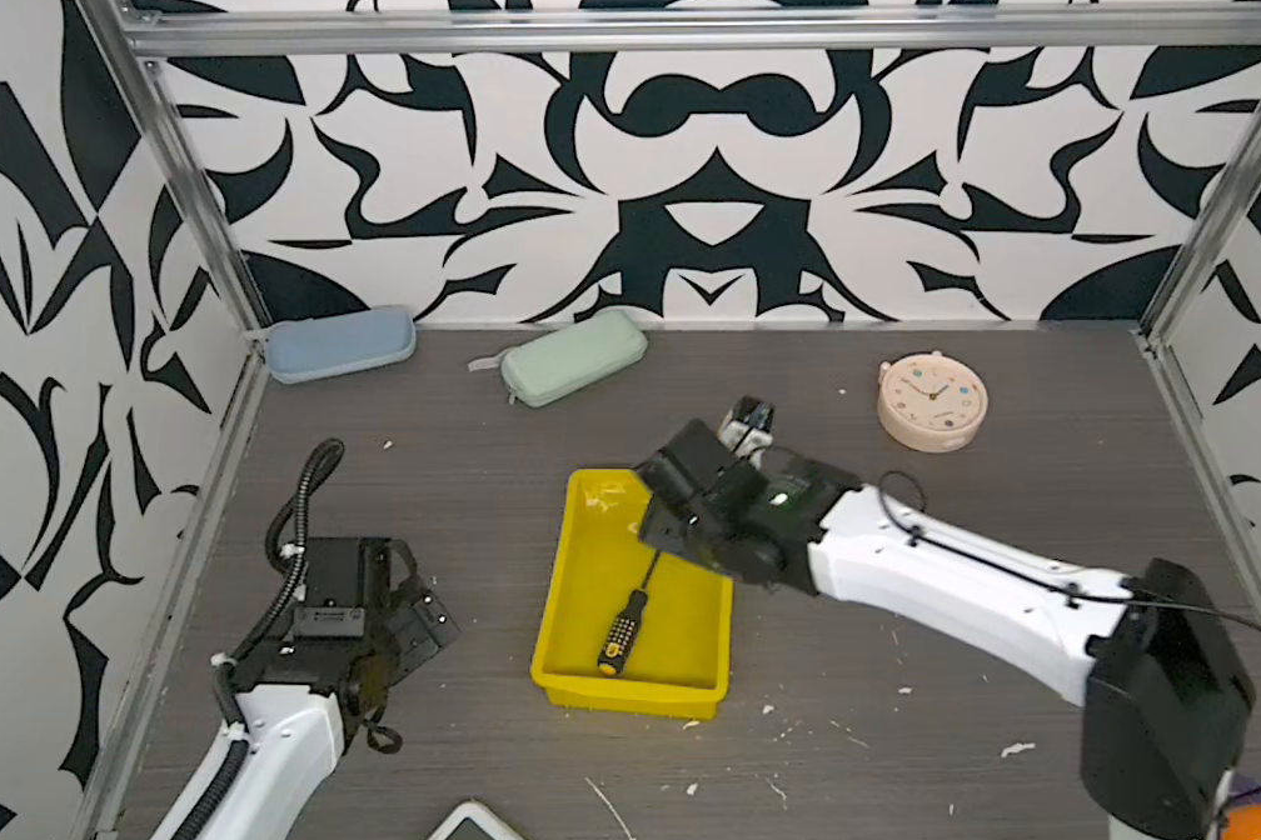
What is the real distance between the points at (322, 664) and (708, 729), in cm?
41.5
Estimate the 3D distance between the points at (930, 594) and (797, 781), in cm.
39.2
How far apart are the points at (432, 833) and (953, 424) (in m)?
0.70
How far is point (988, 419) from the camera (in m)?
1.11
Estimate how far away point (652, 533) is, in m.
0.78
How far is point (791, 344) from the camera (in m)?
1.23
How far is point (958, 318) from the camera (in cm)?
127.7
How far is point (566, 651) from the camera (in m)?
0.94
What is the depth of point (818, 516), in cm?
60.3
